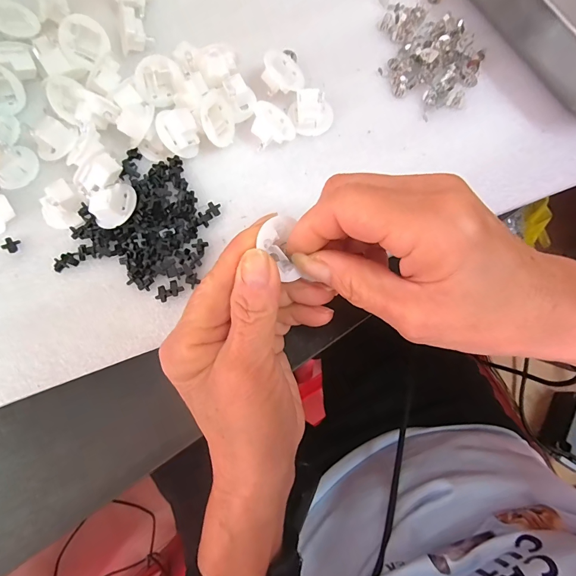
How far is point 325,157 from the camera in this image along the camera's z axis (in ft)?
0.81

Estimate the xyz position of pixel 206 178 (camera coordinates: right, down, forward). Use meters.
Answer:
(-0.057, -0.076, 0.242)

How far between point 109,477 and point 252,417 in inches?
4.97

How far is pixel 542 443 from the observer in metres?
0.45

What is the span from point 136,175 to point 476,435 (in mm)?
366

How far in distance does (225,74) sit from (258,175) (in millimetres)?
72

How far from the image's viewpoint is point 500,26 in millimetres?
257

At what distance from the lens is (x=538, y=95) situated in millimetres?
258

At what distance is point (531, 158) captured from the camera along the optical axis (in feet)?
0.81

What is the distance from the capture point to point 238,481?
6.49 inches

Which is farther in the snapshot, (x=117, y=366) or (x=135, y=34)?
(x=135, y=34)

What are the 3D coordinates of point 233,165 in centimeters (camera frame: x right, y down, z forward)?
(-3.9, -8.8, 24.6)

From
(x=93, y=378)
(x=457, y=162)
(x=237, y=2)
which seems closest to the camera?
(x=93, y=378)

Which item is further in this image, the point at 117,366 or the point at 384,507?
the point at 384,507

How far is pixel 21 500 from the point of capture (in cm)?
21.2

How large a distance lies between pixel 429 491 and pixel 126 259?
28.1 cm

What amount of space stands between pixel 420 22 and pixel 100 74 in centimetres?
24.0

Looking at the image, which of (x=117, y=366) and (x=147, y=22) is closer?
(x=117, y=366)

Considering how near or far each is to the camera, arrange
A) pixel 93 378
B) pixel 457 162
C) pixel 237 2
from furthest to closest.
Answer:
pixel 237 2 → pixel 457 162 → pixel 93 378

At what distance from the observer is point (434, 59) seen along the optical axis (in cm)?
25.0

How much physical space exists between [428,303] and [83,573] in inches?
45.43

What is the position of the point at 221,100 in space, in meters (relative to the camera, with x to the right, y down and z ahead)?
(-0.046, -0.130, 0.239)

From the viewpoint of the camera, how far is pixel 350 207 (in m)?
0.14
